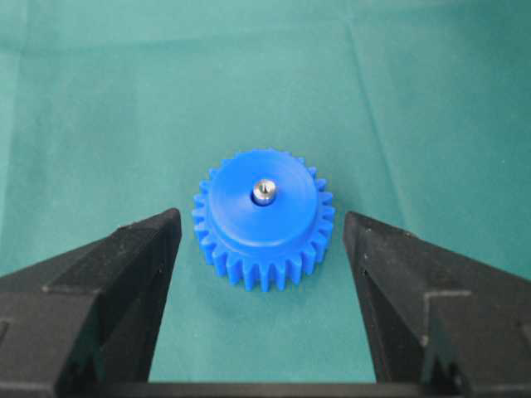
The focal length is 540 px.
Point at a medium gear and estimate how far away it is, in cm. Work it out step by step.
Position in the image: (262, 213)
Edges: (263, 149), (263, 290)
Span in the image = 290 - 149 = 141 px
True span ≈ 7.8 cm
Distance = focal length · true span / span in the image = 540 · 7.8 / 141 = 29.9 cm
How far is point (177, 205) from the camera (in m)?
0.332
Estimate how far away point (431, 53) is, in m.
0.385
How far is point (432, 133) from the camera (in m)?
0.354
